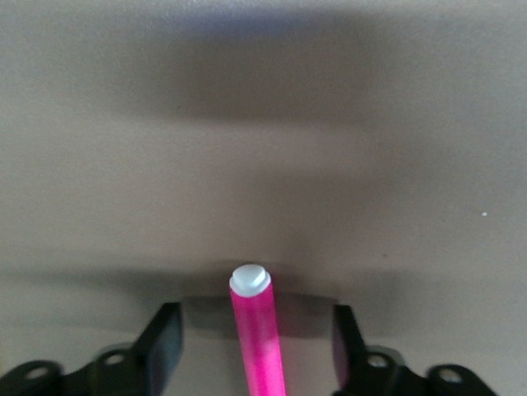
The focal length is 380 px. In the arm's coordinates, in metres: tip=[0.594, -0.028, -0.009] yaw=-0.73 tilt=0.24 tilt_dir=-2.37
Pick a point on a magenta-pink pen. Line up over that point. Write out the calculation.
Magenta-pink pen: pixel (260, 341)
Going straight down, the gripper lands at: (259, 322)
Gap right in the picture ≈ 0.002 m
Gap up in the picture ≈ 0.006 m (measured in the arm's xy plane; from this camera angle, the point appears below the landing spot)
Picture right, in the arm's axes = (cos(yaw), sin(yaw)) = (cos(-0.73), sin(-0.73)) = (0.745, -0.667)
Picture up, in the arm's axes = (-sin(yaw), cos(yaw)) = (0.667, 0.745)
Move = gap right × picture right + gap up × picture up = 0.002 × (0.745, -0.667) + 0.006 × (0.667, 0.745) = (0.005, 0.003) m
New position = tip + move = (0.594, -0.028) + (0.005, 0.003) = (0.599, -0.025) m
Length of the move = √(0.005² + 0.003²) = 0.006 m
Lined up before moving (within 0.02 m)? 0.006 < 0.02, so yes
